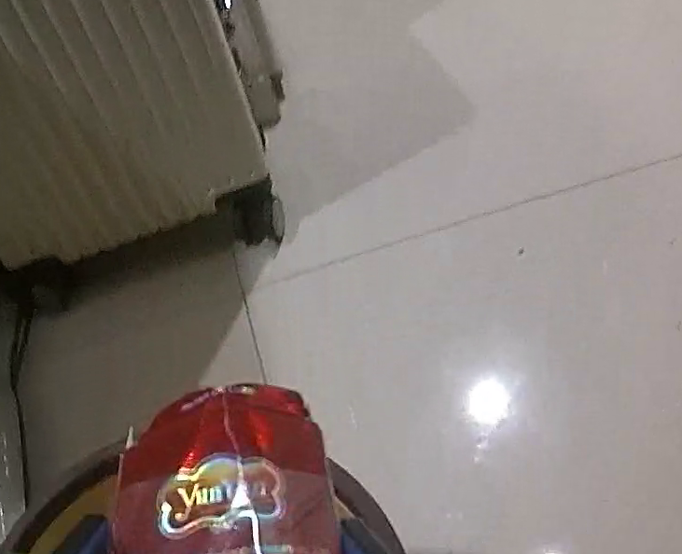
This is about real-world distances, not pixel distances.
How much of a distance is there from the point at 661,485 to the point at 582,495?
0.076 meters

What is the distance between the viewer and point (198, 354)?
742 mm

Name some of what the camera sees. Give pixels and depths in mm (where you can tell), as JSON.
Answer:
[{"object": "thin cable", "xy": [16, 367]}, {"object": "round container", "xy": [63, 498], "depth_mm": 365}, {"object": "cream ribbed suitcase", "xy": [45, 41], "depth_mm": 587}]

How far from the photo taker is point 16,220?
0.720 meters

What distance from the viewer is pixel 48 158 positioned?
0.680 meters

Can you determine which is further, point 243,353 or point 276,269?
point 276,269

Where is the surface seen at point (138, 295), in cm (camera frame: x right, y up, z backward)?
(-24.4, -2.0, -81.5)

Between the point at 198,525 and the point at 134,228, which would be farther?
the point at 134,228

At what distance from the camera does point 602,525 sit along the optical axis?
54.8 cm

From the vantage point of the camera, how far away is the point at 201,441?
0.136 metres

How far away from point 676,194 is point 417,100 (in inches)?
15.12

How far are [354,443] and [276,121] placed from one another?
533mm

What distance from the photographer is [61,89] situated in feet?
2.063

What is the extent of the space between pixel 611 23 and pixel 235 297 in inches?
30.28

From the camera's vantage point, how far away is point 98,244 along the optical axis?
781 mm

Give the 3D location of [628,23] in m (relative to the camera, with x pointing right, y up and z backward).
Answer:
(0.484, 0.424, -1.030)

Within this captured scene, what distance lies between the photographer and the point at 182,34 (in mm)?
631
